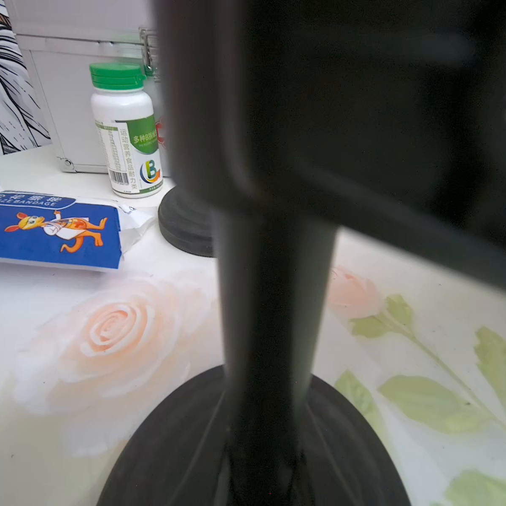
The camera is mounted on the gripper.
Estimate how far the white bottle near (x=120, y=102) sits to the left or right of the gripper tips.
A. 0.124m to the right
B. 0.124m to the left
B

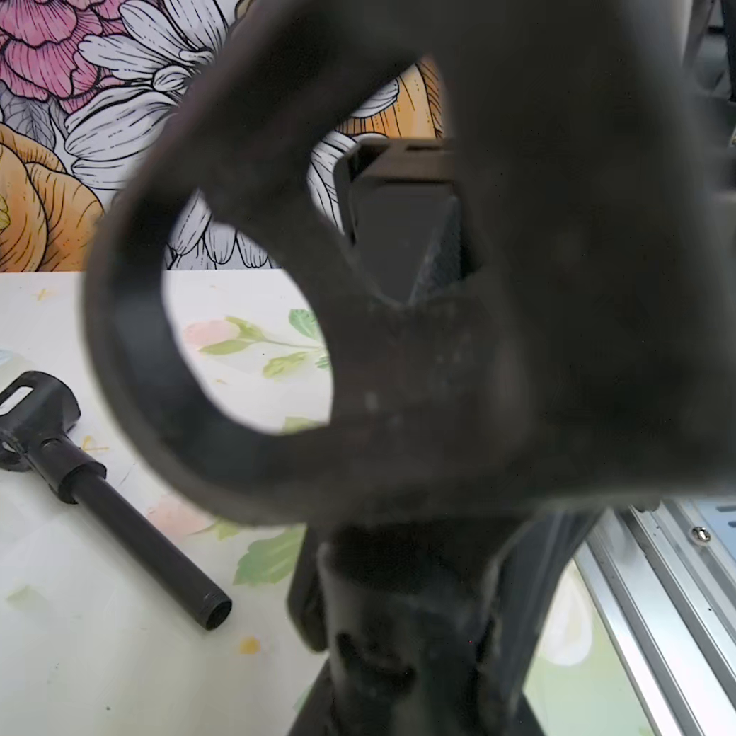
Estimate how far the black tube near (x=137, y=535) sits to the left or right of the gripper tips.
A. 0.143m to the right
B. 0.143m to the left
B

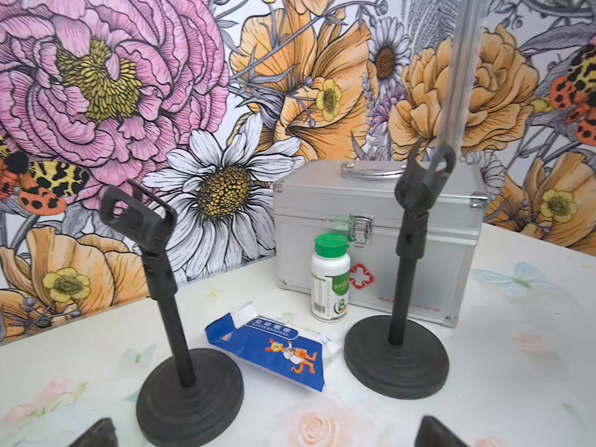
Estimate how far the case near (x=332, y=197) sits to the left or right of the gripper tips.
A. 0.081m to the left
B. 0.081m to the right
B

